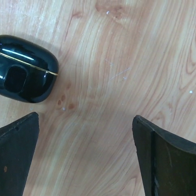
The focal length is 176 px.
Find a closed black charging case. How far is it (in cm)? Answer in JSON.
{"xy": [19, 68], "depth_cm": 12.3}
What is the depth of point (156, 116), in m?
0.183
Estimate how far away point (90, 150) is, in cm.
17.5
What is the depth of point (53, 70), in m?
0.131
